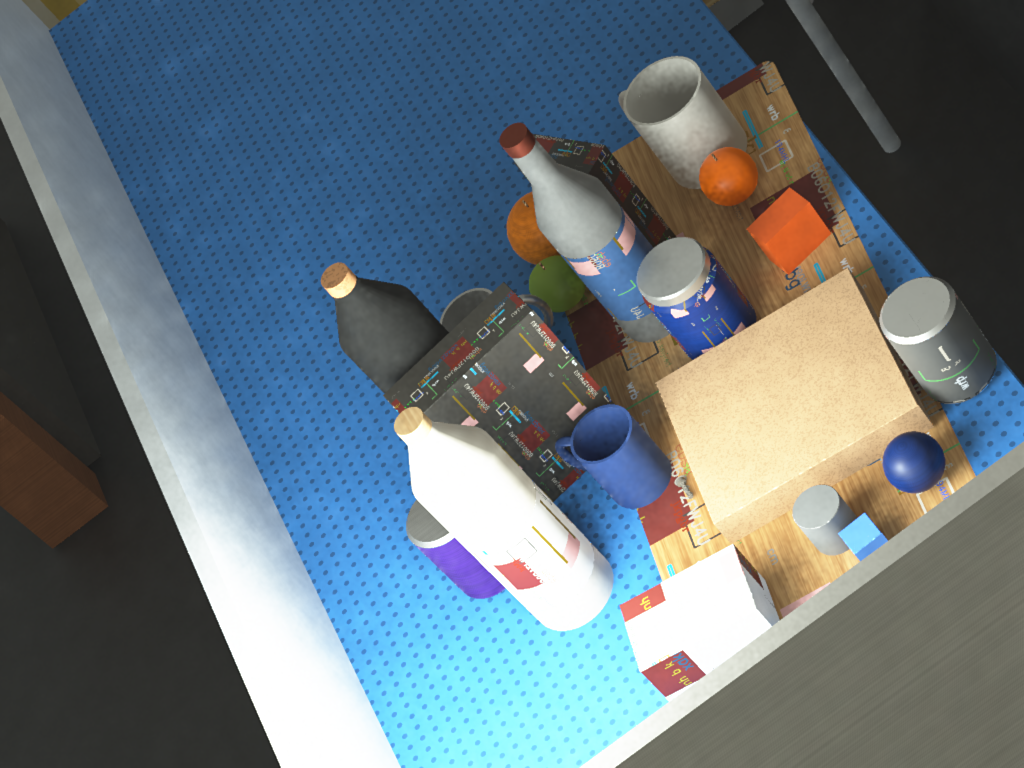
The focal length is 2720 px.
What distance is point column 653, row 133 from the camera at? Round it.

2.8 m

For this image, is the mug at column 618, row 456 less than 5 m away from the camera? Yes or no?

yes

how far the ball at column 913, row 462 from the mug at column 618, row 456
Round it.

0.3 m

